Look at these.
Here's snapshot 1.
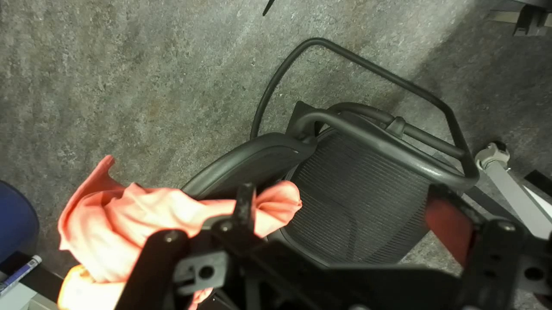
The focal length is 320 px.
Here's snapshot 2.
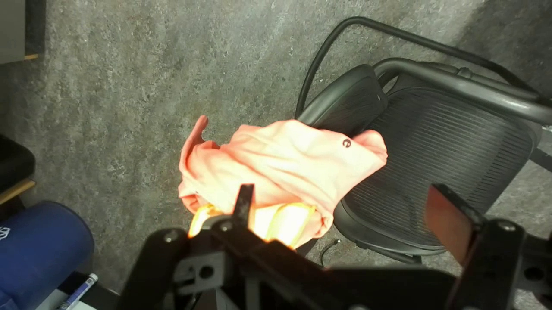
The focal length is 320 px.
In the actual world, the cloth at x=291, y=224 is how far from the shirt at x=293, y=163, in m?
0.07 m.
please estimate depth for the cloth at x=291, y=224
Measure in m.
0.35 m.
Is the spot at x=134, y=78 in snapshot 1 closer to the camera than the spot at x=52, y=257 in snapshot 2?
Yes.
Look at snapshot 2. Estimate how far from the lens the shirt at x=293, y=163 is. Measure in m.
0.36 m.
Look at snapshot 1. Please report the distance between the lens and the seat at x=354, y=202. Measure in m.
0.92 m.
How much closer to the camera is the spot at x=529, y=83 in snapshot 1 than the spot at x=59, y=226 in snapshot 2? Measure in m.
0.81 m.
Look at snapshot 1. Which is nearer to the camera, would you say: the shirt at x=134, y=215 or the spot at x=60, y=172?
The shirt at x=134, y=215.
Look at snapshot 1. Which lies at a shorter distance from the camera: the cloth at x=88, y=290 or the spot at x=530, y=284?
The spot at x=530, y=284.
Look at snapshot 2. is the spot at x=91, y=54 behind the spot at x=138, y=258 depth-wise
Yes.
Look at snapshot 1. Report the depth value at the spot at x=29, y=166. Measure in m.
1.76 m.
